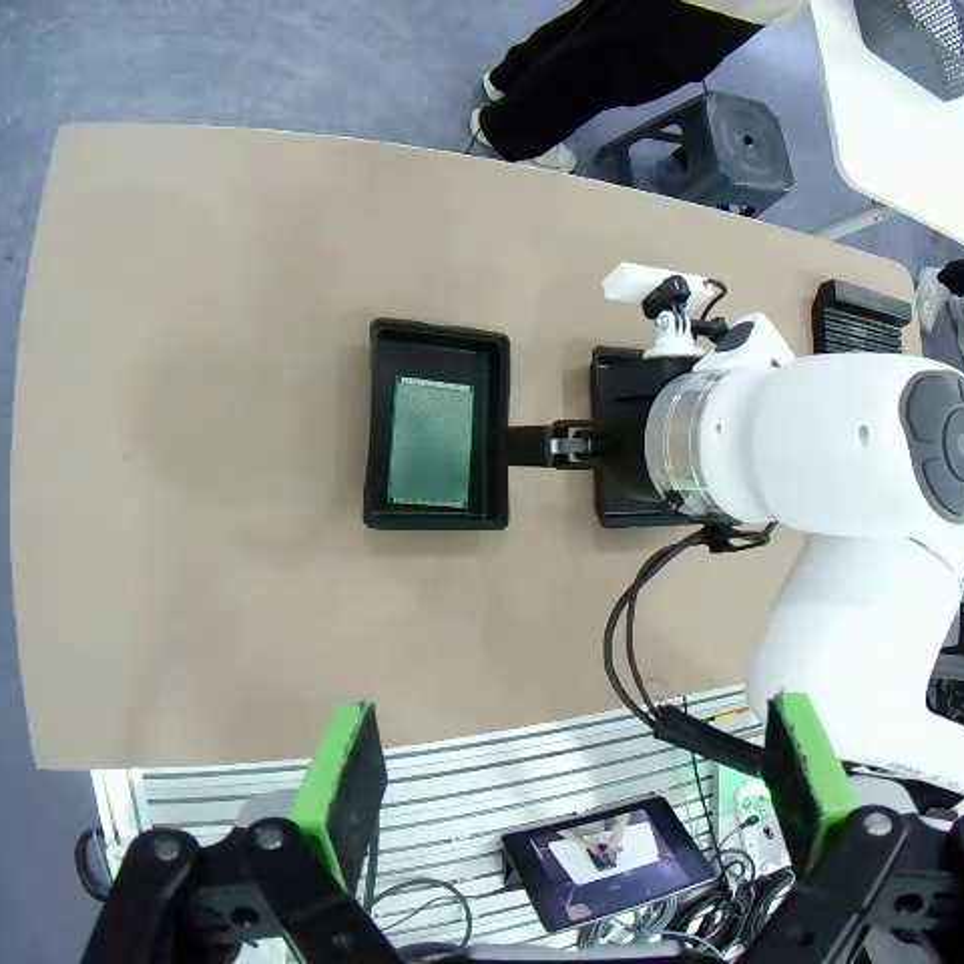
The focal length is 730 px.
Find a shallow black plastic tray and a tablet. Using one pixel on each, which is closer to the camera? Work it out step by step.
Shallow black plastic tray: at (408, 350), depth: about 67.1 cm
Tablet: at (597, 864), depth: about 82.0 cm
Depths: 67.1 < 82.0
Closer: shallow black plastic tray
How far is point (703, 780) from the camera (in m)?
0.981
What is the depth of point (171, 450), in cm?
56.3
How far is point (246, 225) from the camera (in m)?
0.597
